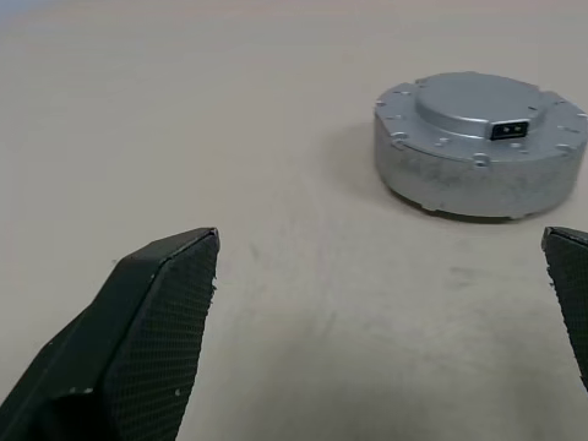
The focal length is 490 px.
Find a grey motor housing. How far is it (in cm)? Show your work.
Pixel: (473, 145)
Endpoints: (374, 139), (585, 150)
Apparent size = √((585 - 374)² + (150 - 139)²) = 211 px
Real size ≈ 8.2 cm
Depth = focal length × real size / apparent size = 490 × 8.2 / 211 = 19.0 cm
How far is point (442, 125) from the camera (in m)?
0.19
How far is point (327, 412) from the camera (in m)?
0.13
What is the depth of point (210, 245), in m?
0.10
